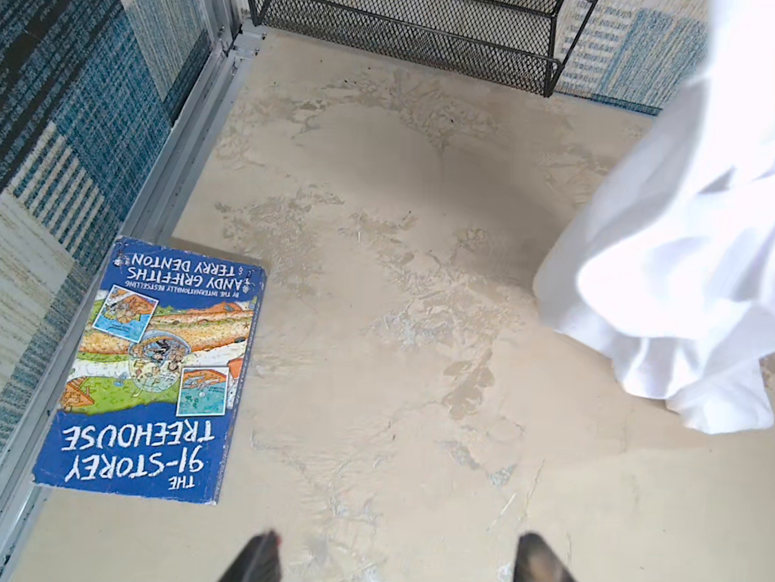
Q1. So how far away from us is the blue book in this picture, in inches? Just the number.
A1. 14.6

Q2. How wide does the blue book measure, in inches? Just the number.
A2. 5.2

